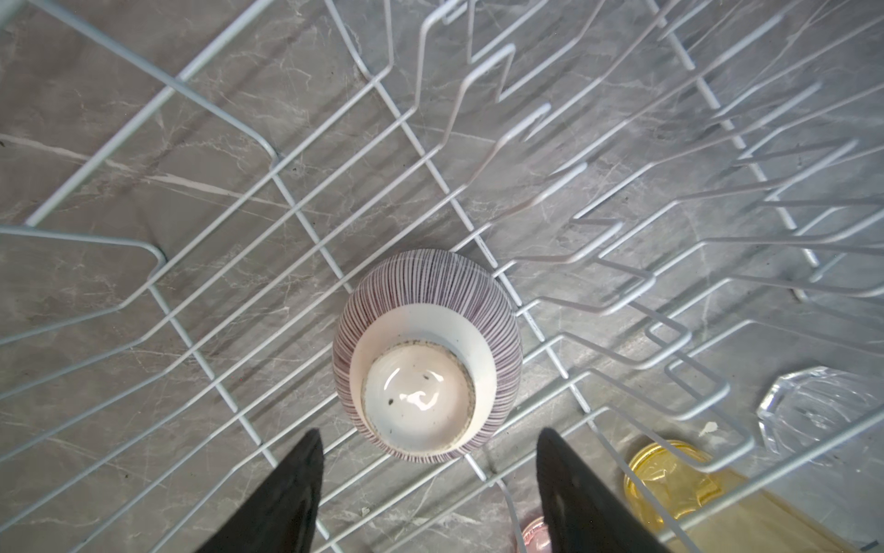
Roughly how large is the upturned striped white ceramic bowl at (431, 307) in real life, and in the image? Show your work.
Actual size ≈ 9.6 cm
Edge pixels: (336, 334), (520, 377)
Apparent size = sqrt((520 - 336)^2 + (377 - 334)^2) = 189 px
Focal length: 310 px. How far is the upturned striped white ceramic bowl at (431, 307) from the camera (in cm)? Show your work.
Distance = focal length * actual size / apparent size = 310 * 9.6 / 189 = 15.7 cm
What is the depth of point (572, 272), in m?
0.206
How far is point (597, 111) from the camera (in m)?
0.196
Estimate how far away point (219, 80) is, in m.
0.211
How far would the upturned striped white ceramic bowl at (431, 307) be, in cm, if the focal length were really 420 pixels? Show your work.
Distance = focal length * actual size / apparent size = 420 * 9.6 / 189 = 21.3 cm
